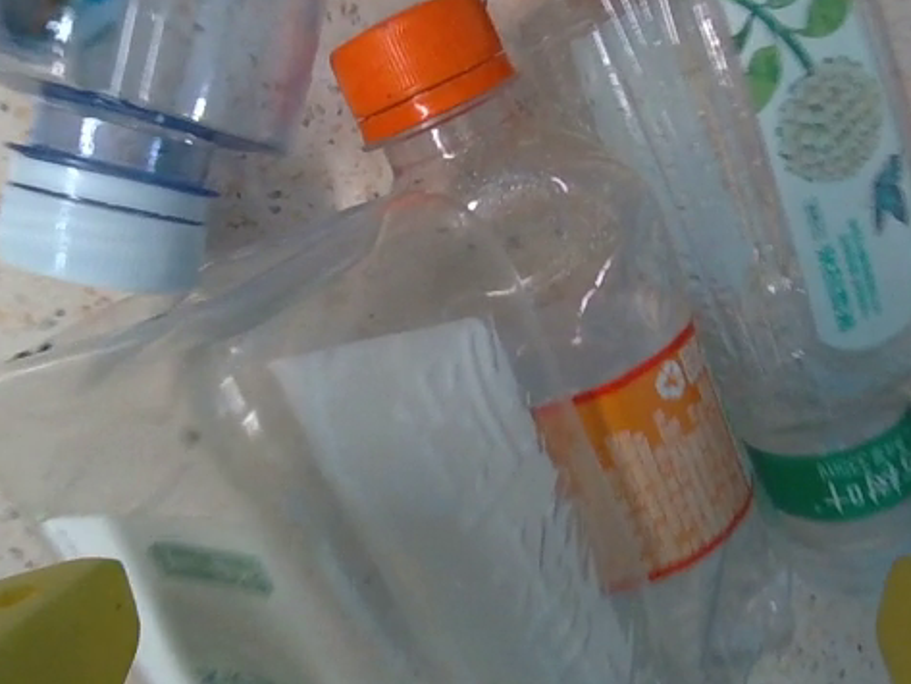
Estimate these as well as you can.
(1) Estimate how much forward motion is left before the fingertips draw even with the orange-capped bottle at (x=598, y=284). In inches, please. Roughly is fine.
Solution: 2
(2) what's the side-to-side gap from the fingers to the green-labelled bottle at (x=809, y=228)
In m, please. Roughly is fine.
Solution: right by 0.06
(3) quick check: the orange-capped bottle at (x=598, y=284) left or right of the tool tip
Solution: right
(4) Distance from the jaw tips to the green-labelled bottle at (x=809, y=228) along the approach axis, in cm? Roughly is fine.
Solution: 6
